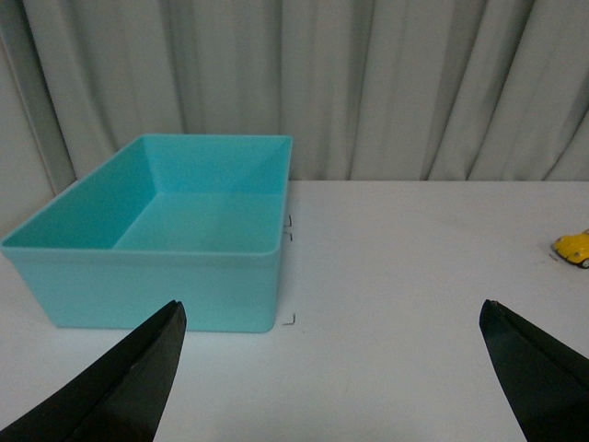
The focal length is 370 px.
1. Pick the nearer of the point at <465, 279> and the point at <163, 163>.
the point at <465, 279>
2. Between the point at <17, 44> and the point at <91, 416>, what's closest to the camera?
the point at <91, 416>
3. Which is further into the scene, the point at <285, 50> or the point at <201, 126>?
the point at <201, 126>
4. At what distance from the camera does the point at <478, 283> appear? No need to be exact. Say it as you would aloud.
forty-five centimetres
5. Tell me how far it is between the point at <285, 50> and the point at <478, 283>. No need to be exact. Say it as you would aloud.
thirty-nine centimetres
